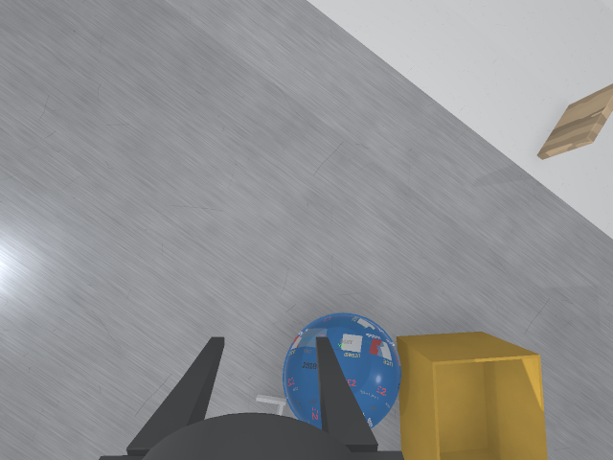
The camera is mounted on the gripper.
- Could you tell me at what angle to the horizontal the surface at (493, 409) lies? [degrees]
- Around 90 deg.
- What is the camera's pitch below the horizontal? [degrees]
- Around 83 deg.
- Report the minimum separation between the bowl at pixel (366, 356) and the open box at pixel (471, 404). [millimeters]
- Around 10 mm.
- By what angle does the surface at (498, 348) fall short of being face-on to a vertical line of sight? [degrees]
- Around 90 deg.
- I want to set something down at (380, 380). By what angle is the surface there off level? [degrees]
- Around 45 deg.
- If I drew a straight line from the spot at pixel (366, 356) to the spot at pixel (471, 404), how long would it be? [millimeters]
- Around 120 mm.
